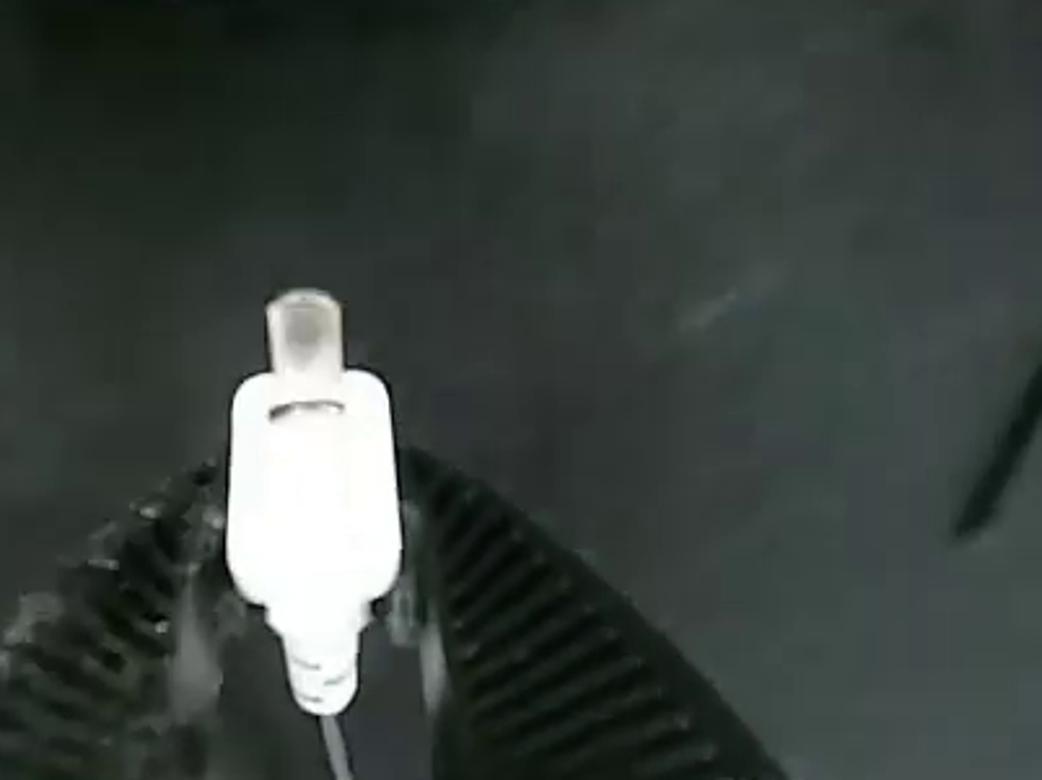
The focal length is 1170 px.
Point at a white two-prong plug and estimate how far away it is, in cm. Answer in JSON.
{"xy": [304, 447], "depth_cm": 11.3}
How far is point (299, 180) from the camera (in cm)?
13.8
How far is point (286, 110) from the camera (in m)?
0.134
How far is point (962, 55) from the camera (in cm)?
15.6
